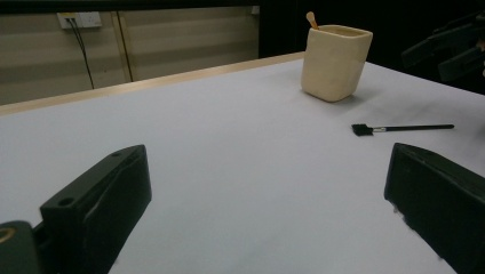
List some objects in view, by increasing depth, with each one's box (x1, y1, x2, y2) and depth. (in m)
- black brush: [352, 123, 454, 136], 0.354 m
- beige ceramic cup: [301, 25, 373, 102], 0.383 m
- white power outlet: [57, 11, 102, 29], 1.187 m

